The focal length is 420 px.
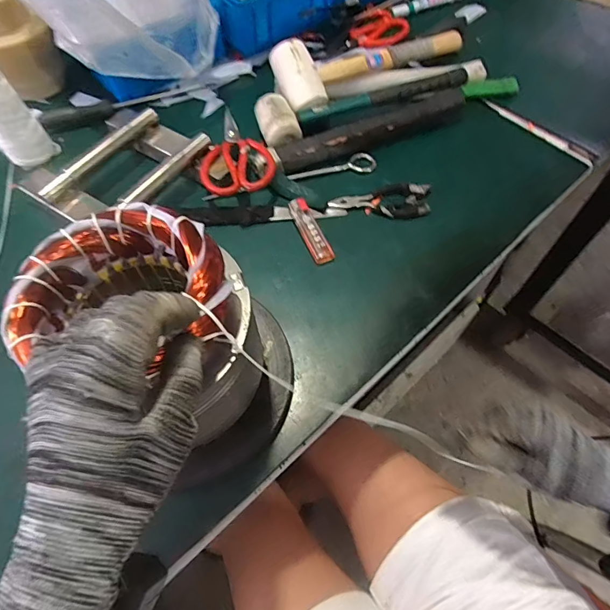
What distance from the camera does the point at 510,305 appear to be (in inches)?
42.41

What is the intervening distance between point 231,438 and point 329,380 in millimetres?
104

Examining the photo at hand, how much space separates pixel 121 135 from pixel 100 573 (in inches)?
19.44

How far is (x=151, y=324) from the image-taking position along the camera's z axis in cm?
19.2

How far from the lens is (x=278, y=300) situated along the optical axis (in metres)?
0.440

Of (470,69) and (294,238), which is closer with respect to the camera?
(294,238)

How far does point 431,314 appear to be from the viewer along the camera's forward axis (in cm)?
43.5

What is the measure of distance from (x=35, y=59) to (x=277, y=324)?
50.3 cm

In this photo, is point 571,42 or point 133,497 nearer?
point 133,497

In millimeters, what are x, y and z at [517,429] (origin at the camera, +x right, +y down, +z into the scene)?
(180, 105, 352)

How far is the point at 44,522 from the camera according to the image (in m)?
0.172

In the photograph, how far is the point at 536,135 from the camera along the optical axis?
552mm

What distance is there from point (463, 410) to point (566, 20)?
0.868 meters

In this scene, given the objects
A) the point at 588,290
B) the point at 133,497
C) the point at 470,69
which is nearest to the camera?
the point at 133,497

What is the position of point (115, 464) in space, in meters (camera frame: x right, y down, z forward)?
(-0.081, 0.069, 0.179)

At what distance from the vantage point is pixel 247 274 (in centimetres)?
45.4

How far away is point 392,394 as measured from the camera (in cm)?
75.1

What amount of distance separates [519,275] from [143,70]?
1.162m

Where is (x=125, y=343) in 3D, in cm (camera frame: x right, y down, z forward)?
(-8.1, 1.7, 18.6)

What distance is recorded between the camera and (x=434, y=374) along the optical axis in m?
1.145

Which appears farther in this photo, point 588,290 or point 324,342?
point 588,290

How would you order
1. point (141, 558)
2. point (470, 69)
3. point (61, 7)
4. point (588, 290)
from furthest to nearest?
point (588, 290)
point (470, 69)
point (61, 7)
point (141, 558)

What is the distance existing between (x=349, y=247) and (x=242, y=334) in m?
0.232
